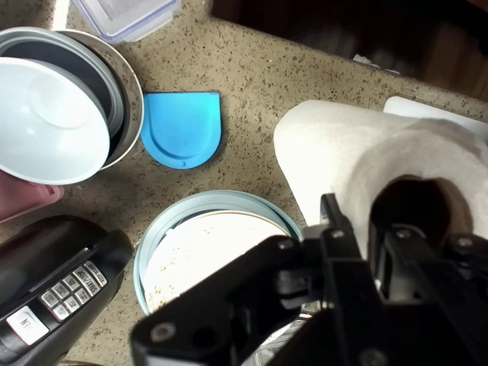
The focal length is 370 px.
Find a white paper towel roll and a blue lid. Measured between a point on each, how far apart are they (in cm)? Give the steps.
White paper towel roll: pixel (347, 148), depth ~ 17.9 cm
Blue lid: pixel (182, 126), depth ~ 50.7 cm
Offset across the image ~ 17.9 cm
Depth offset = 50.7 - 17.9 = 32.8 cm
Total distance = sqrt(offset across the image**2 + depth offset**2) = sqrt(17.9**2 + 32.8**2) = 37.4 cm
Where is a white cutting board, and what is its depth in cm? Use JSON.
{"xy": [404, 107], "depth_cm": 52.5}
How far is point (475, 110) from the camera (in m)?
0.541
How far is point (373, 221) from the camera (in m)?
0.143
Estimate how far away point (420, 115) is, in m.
0.530
